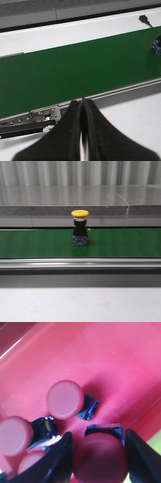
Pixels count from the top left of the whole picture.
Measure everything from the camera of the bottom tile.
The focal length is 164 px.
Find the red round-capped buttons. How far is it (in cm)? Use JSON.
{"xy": [65, 400], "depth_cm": 15.6}
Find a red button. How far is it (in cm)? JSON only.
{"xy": [99, 461], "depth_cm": 9.8}
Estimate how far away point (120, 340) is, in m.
0.235
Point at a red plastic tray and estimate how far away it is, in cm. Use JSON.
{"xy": [132, 362], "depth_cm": 22.6}
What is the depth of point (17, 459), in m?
0.213
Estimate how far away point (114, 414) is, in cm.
21.8
